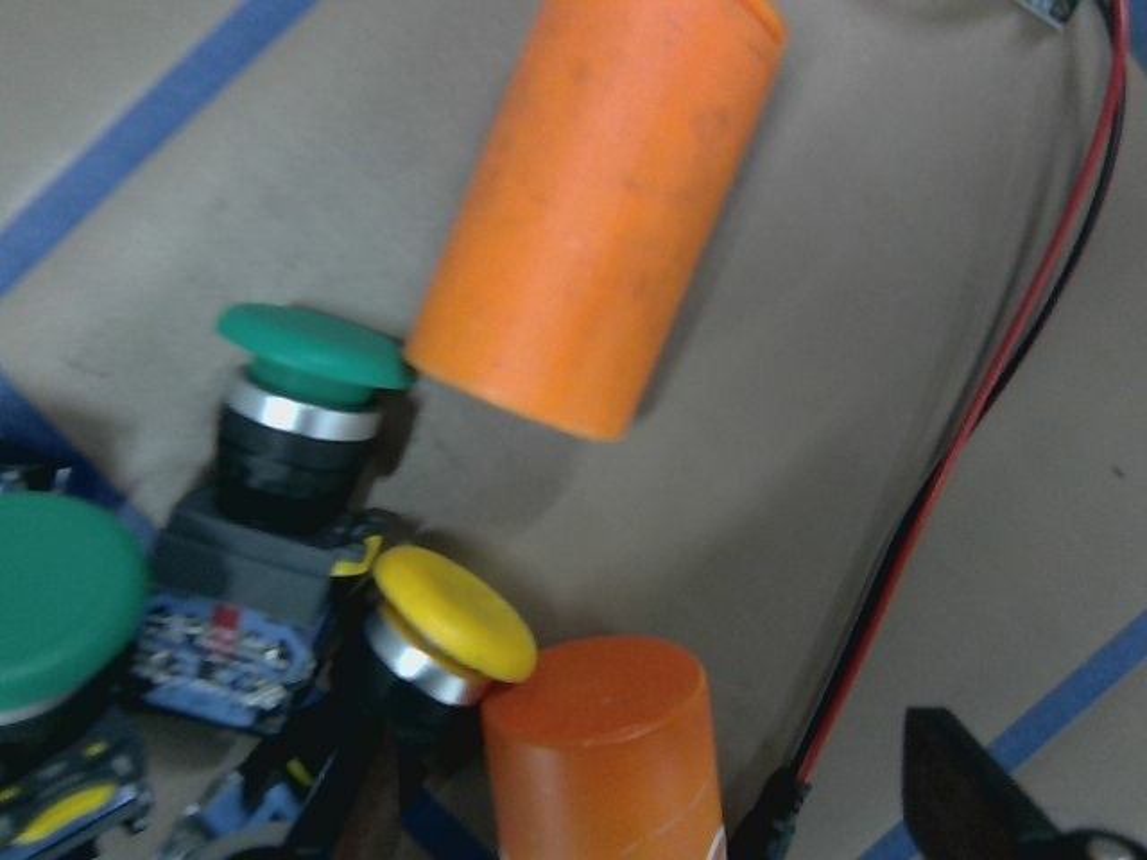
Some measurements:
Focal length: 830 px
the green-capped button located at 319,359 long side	3.5 centimetres
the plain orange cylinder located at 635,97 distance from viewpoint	13.5 centimetres
